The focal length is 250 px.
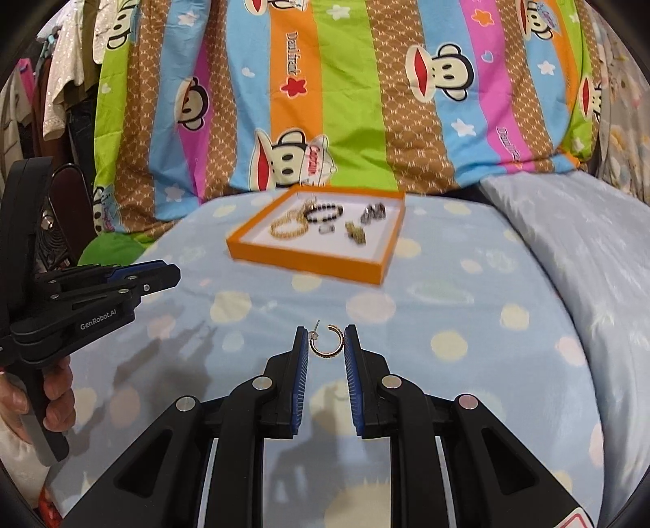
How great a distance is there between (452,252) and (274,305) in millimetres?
231

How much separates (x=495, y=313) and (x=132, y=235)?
814 mm

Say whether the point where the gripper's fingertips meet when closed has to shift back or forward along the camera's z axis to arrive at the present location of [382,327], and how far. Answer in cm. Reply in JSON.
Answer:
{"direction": "forward", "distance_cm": 9.5}

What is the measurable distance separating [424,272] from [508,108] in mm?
631

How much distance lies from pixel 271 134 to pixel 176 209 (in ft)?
1.18

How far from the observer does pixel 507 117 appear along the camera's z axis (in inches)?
17.96

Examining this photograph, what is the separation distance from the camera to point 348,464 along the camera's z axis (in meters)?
0.13

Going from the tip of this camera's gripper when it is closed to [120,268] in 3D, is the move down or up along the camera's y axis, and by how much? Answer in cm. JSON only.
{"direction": "up", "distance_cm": 4.0}

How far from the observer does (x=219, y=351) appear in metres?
0.22

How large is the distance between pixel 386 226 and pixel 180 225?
41.9 centimetres

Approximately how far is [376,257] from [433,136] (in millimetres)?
403

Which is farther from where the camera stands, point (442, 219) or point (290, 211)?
point (290, 211)

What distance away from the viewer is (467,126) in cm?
47.6

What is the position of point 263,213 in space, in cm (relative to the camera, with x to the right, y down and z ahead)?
(-10.1, -9.5, 38.5)

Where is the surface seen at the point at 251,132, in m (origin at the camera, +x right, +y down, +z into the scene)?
(-0.191, -0.360, 0.550)

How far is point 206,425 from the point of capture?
62mm

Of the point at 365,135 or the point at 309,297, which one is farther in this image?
the point at 365,135

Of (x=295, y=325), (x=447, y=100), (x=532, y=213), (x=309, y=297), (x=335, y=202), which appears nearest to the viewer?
(x=295, y=325)

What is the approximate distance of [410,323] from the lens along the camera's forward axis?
0.22 m

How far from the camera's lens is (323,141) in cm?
54.2

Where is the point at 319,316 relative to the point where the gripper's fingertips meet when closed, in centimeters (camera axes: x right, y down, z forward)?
(-0.8, 0.5, 11.3)

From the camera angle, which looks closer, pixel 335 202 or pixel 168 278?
pixel 168 278

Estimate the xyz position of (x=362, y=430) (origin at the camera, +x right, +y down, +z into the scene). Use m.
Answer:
(0.011, 0.048, 0.065)

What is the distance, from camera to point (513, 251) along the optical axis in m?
0.29

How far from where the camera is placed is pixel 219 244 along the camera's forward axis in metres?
0.37

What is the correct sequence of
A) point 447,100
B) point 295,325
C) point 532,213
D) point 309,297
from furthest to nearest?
point 447,100 > point 532,213 > point 309,297 > point 295,325

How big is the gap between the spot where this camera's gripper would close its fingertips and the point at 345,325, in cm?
10.4
